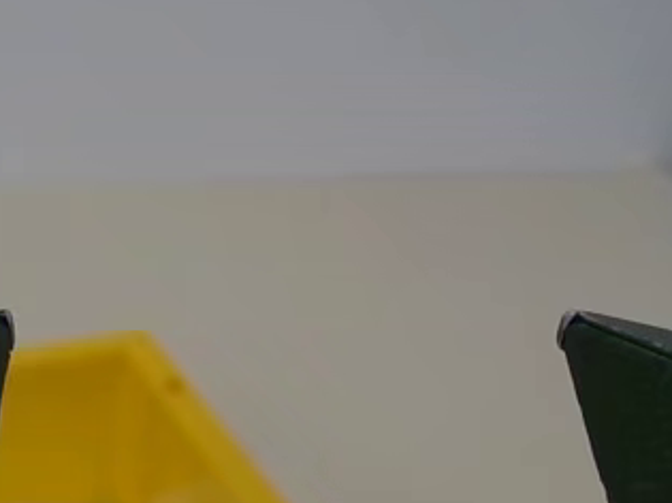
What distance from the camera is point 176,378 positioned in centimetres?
23.7

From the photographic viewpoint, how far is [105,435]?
0.813 feet

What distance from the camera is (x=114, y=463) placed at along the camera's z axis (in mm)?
252

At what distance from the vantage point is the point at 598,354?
0.325 ft

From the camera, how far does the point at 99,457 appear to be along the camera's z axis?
24.8 centimetres

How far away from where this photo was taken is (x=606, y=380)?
0.098m

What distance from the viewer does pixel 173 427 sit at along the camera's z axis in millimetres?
221
